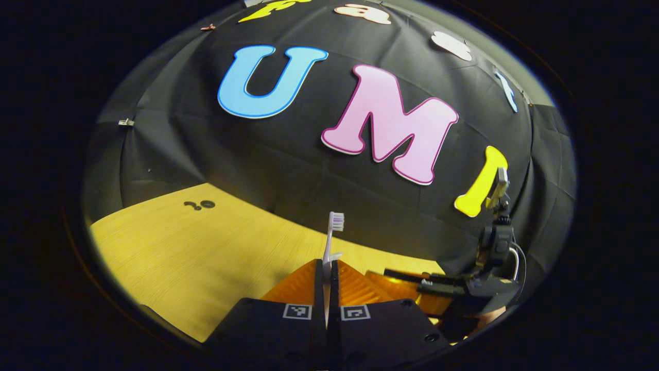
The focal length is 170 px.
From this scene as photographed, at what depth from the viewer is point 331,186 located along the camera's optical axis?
1.565 feet

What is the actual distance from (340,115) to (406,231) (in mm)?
471

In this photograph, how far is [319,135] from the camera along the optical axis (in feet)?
1.376

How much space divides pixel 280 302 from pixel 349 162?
41.3 centimetres

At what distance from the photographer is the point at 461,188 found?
44.0 cm

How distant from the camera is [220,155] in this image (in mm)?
463

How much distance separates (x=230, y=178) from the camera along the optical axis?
50.7 centimetres

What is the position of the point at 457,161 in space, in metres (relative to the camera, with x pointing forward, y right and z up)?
(0.408, 0.420, 0.106)

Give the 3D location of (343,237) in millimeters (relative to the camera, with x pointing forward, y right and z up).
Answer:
(544, 50, -187)

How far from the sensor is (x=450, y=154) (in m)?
0.403

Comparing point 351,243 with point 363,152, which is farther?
point 351,243

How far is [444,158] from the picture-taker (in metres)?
0.409

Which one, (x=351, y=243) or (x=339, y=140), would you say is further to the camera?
(x=351, y=243)

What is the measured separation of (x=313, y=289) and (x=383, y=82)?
0.508 metres

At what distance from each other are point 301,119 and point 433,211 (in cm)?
52.7

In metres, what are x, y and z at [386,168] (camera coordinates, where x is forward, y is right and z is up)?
(0.438, 0.162, 0.068)

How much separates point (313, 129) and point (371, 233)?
0.415 meters

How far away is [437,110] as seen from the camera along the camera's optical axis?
35.9 centimetres

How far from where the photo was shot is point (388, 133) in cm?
40.0

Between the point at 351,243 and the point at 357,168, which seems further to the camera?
the point at 351,243

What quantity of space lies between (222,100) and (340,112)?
1.231 feet
